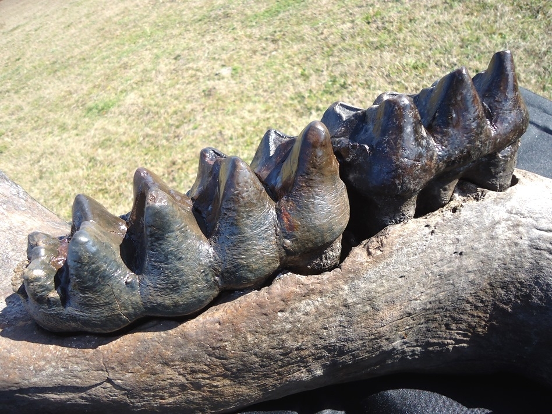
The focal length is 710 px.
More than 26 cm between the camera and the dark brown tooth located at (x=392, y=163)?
yes
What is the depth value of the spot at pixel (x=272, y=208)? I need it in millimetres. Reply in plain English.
The spot at pixel (x=272, y=208) has a depth from the camera of 372 mm.
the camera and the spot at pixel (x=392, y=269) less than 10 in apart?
no
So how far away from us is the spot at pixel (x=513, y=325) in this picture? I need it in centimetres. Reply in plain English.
The camera is separated from the spot at pixel (x=513, y=325) by 42.6 cm.
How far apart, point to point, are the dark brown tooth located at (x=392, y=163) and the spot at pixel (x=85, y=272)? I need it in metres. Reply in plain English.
A straight line from the dark brown tooth located at (x=392, y=163) to the spot at pixel (x=85, y=272) would be 0.168 m long.
